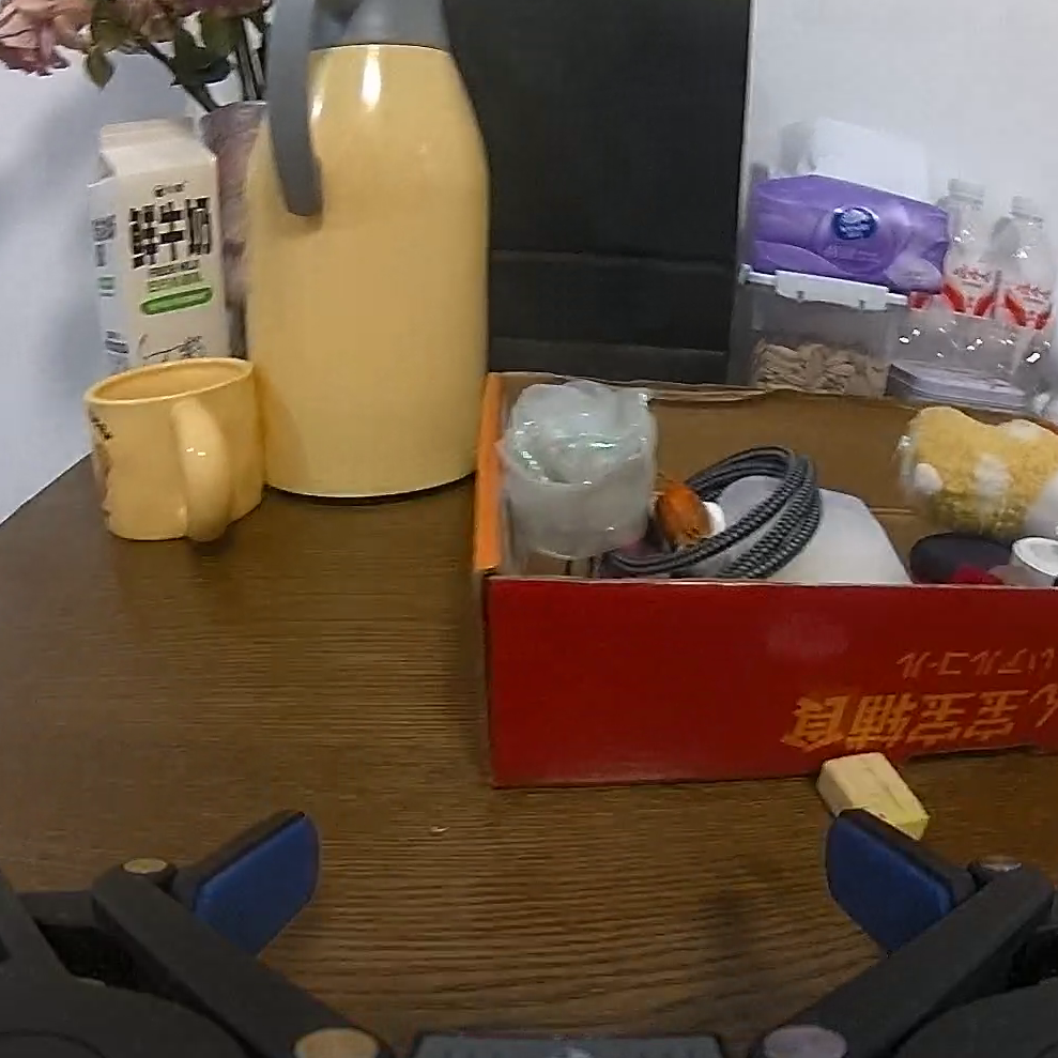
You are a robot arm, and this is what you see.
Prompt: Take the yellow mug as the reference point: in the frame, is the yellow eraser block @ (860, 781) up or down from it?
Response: down

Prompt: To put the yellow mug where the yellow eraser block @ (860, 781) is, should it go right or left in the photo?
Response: right

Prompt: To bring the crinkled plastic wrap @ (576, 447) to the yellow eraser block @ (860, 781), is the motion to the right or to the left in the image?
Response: right

